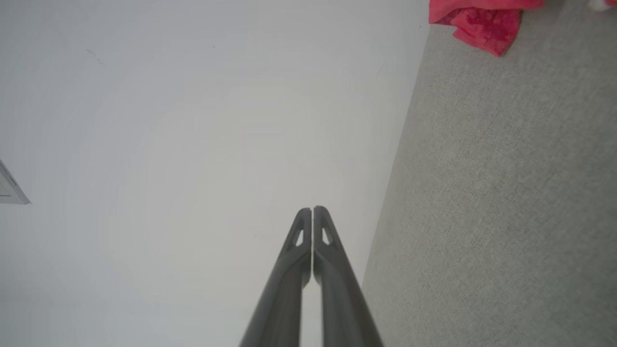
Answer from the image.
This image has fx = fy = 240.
<question>From this vantage point, how far off is the spot at pixel (245,146)? In centimetres, please. Roughly is fine. Digits only.</question>
<answer>56</answer>
<question>Estimate depth: the spot at pixel (125,93). In centimetres, please. Roughly is fine. Digits only.</question>
<answer>51</answer>
<question>Say which is nearer to the lens: the spot at pixel (498,43) or the spot at pixel (350,22).</question>
<answer>spot at pixel (498,43)</answer>
<question>I want to know how far the spot at pixel (473,40) is from the camera. In centimetres, please. Roughly is fine. Digits only.</question>
<answer>18</answer>
<question>What depth would a depth sensor at the camera report for the spot at pixel (74,115)? In centimetres, please. Roughly is fine. Digits only.</question>
<answer>52</answer>
<question>Let me know the depth of the spot at pixel (207,196). In centimetres, please. Roughly is fine. Digits only.</question>
<answer>62</answer>
